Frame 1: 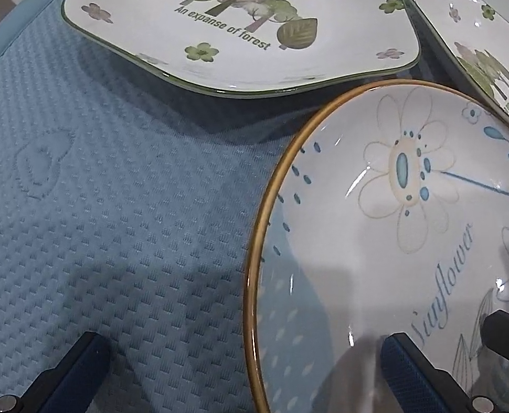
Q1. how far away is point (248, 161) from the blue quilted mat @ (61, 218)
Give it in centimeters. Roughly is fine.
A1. 8

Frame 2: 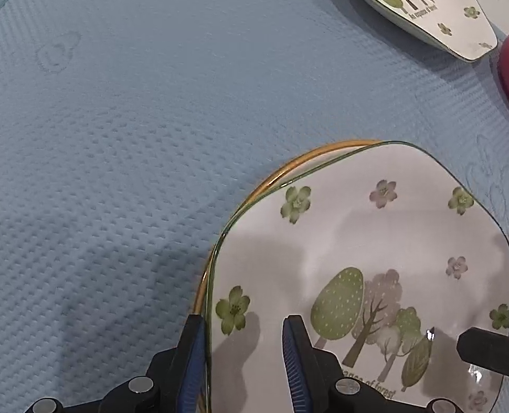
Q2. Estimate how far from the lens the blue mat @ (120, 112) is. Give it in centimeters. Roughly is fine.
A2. 16

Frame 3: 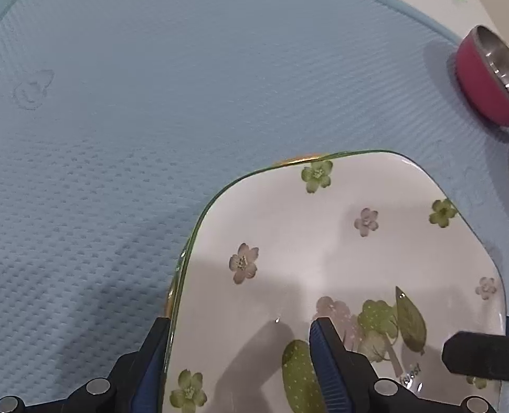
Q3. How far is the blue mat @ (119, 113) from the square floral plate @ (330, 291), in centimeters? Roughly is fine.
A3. 15

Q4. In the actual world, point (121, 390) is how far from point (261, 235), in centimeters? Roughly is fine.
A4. 8

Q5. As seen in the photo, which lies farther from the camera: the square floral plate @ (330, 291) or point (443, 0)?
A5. point (443, 0)

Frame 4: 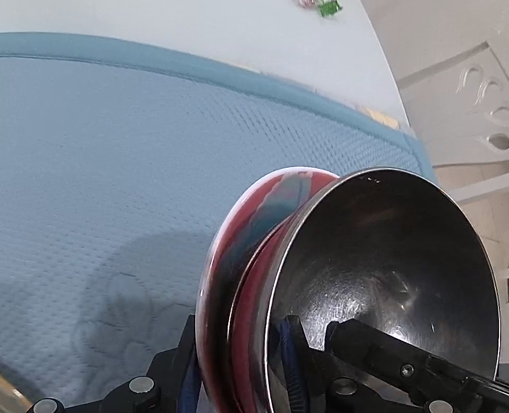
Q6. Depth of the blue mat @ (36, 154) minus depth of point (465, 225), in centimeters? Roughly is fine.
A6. 4

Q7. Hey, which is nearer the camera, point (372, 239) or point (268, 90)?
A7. point (372, 239)

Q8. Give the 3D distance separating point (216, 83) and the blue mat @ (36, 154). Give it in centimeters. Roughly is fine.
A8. 16

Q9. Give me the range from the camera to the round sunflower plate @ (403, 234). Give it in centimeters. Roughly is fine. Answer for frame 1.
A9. 12

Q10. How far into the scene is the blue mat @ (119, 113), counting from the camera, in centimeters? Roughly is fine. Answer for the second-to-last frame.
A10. 18

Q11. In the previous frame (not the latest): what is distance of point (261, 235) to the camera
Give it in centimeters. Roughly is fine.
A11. 13

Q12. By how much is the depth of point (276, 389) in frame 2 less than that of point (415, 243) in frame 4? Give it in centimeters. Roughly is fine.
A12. 5

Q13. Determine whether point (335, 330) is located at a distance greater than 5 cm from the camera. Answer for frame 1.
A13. Yes.

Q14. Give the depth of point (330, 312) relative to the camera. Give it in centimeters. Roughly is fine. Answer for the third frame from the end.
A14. 14

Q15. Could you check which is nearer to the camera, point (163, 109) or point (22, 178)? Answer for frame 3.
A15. point (22, 178)

